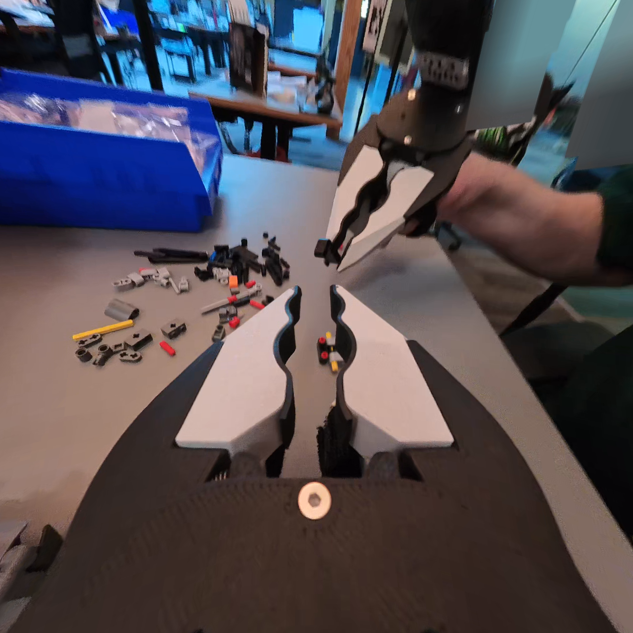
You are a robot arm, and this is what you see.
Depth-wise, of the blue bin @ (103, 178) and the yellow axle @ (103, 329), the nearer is the yellow axle.
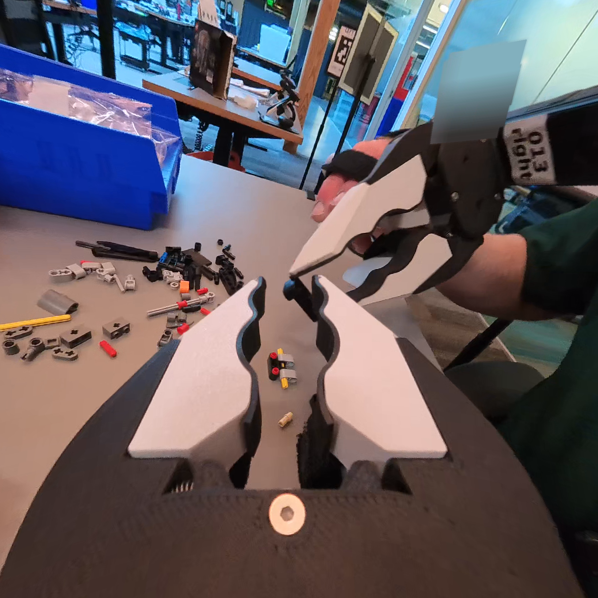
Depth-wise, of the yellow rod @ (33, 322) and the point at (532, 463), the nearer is the yellow rod @ (33, 322).
